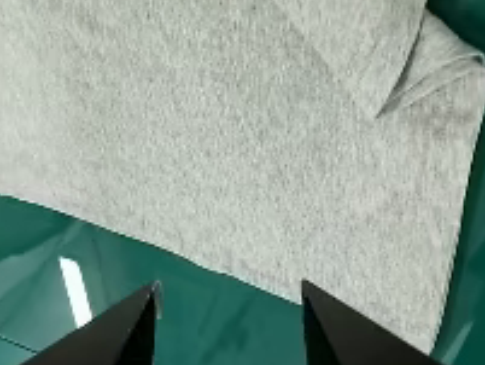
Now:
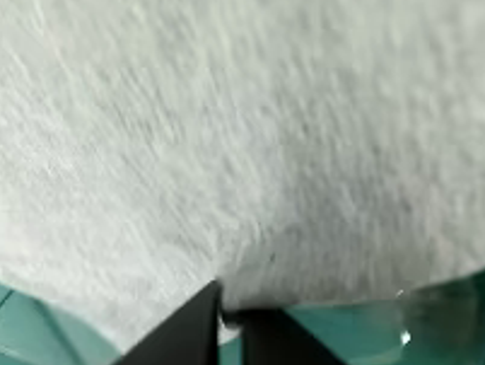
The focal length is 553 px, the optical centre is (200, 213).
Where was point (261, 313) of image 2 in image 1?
on the gripper
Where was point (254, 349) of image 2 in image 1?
on the gripper
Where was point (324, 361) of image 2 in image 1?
on the gripper
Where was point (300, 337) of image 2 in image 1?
on the gripper
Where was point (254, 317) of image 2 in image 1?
on the gripper
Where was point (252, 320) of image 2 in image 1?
on the gripper
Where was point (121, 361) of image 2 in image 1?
on the gripper
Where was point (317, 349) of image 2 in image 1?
on the gripper
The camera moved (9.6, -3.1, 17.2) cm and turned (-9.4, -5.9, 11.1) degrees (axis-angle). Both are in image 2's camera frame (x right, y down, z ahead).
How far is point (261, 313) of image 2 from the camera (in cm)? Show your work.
Same point in image 1: it moves with the camera, so can't triangulate
Estimated depth ≈ 13.9 cm
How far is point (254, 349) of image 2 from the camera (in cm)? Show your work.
Same point in image 1: it moves with the camera, so can't triangulate
Estimated depth ≈ 12.7 cm
